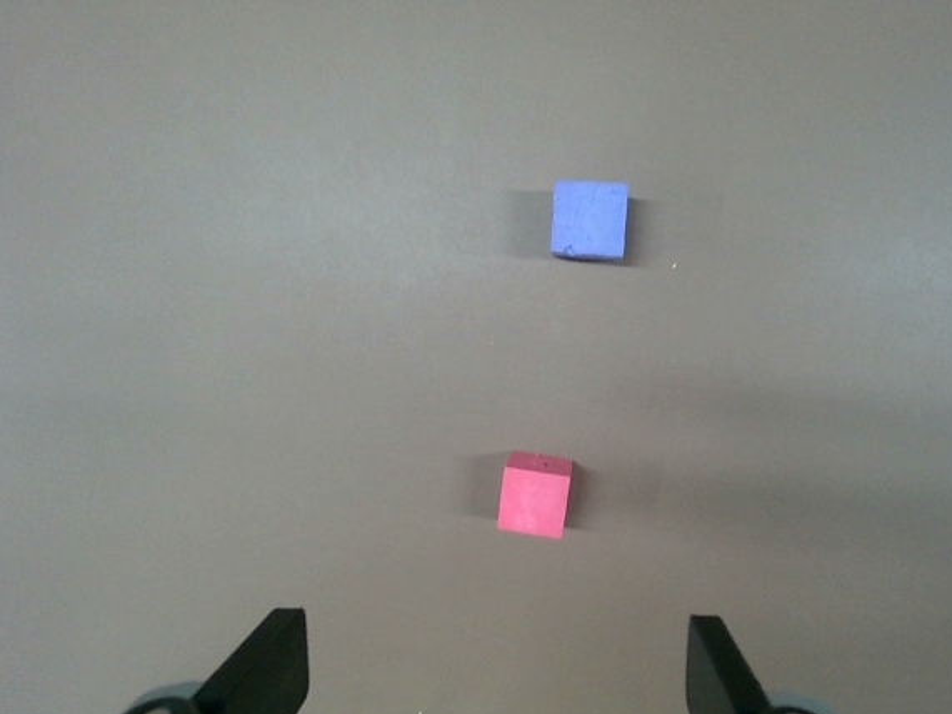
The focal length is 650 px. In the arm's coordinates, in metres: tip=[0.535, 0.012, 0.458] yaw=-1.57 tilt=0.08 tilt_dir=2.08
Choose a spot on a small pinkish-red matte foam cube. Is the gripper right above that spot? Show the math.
Small pinkish-red matte foam cube: at (536, 487)
Spot straight below the gripper: (561, 411)
Gap right in the image ≈ -0.022 m
Gap up in the image ≈ -0.062 m
Image right, in the arm's axes = (cos(yaw), sin(yaw)) = (cos(-1.57), sin(-1.57)) = (0.001, -1.000)
Image up, in the arm's axes = (-sin(yaw), cos(yaw)) = (1.000, 0.001)
Move = gap right · image right + gap up · image up = -0.022 · (0.001, -1.000) + (-0.062) · (1.000, 0.001) = (-0.062, 0.022) m
Target = tip + move = (0.535, 0.012) + (-0.062, 0.022) = (0.473, 0.034) m
Length of the move = √((-0.062)² + 0.022²) = 0.066 m
Lined up (within 0.02 m)? 0.066 ≥ 0.02, so no
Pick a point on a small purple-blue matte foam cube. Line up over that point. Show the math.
Small purple-blue matte foam cube: at (587, 207)
Spot straight below the gripper: (561, 411)
Gap right in the image ≈ 0.026 m
Gap up in the image ≈ 0.178 m
Image right, in the arm's axes = (cos(yaw), sin(yaw)) = (cos(-1.57), sin(-1.57)) = (0.001, -1.000)
Image up, in the arm's axes = (-sin(yaw), cos(yaw)) = (1.000, 0.001)
Move = gap right · image right + gap up · image up = 0.026 · (0.001, -1.000) + 0.178 · (1.000, 0.001) = (0.178, -0.026) m
Target = tip + move = (0.535, 0.012) + (0.178, -0.026) = (0.713, -0.014) m
Length of the move = √(0.178² + (-0.026)²) = 0.180 m
Lined up before the move (within 0.02 m)? 0.180 ≥ 0.02, so no
